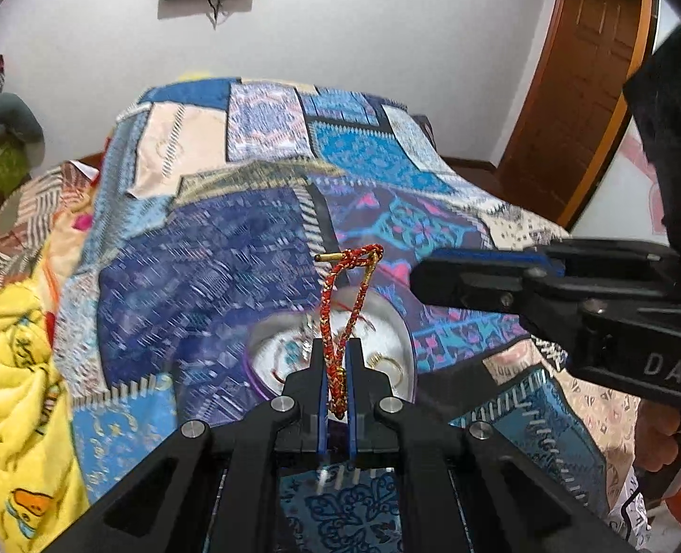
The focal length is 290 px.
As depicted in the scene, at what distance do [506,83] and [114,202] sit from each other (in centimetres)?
224.8

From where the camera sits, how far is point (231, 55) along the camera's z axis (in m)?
0.937

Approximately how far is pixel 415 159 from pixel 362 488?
2.101 feet

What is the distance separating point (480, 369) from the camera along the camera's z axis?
204 mm

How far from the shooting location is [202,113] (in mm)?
475

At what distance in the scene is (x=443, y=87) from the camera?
1.398 metres

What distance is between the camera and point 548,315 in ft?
0.198

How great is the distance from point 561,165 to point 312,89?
1679 millimetres

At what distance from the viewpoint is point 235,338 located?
179 millimetres

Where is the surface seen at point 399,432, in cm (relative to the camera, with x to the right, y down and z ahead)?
(1.6, 4.4, 7.2)

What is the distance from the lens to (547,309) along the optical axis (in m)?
0.062

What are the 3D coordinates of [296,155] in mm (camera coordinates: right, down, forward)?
(-80, -219, 492)

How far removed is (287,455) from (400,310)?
0.176 meters

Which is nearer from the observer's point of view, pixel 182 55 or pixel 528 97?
pixel 182 55

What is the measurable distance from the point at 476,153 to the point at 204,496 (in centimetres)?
235.6

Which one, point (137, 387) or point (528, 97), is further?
point (528, 97)

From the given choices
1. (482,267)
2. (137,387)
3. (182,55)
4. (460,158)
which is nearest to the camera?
(482,267)

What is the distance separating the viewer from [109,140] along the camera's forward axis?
379 millimetres

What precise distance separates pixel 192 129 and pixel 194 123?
21 millimetres

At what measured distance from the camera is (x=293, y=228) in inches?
9.80

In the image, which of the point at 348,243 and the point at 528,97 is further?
the point at 528,97

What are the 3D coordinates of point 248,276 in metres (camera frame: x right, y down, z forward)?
(-0.069, 0.000, 0.211)

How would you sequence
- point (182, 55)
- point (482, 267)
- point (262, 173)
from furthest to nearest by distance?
point (182, 55)
point (262, 173)
point (482, 267)
